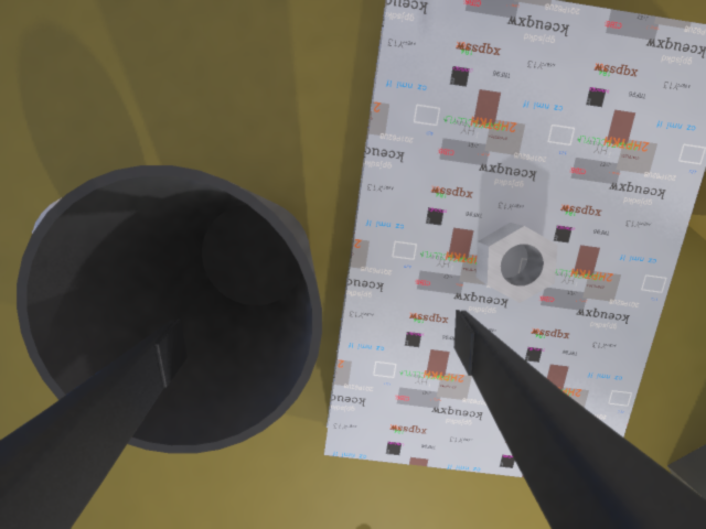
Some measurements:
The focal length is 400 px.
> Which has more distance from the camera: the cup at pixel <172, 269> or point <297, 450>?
point <297, 450>
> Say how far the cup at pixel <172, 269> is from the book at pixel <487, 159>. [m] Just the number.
0.163
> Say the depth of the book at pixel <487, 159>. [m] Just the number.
0.195
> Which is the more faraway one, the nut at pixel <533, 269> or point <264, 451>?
point <264, 451>
